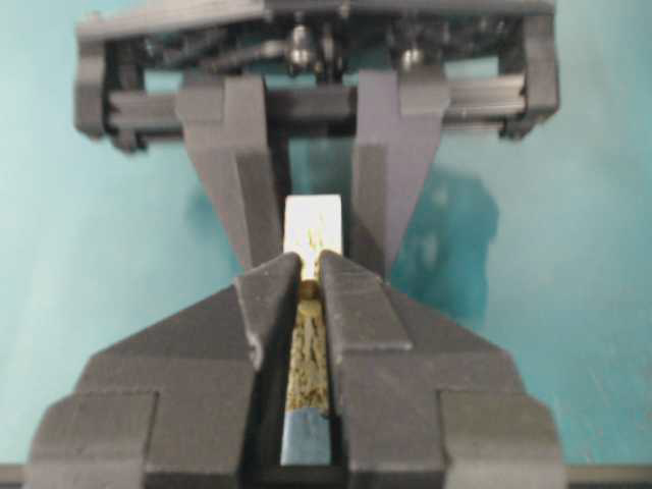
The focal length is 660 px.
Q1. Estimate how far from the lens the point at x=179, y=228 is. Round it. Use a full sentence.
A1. In this image, the depth of the point at x=179, y=228 is roughly 25 centimeters.

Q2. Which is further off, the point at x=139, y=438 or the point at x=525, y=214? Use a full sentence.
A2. Of the point at x=139, y=438 and the point at x=525, y=214, the one with the larger depth is the point at x=525, y=214.

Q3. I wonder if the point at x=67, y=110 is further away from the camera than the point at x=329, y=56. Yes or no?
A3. Yes.

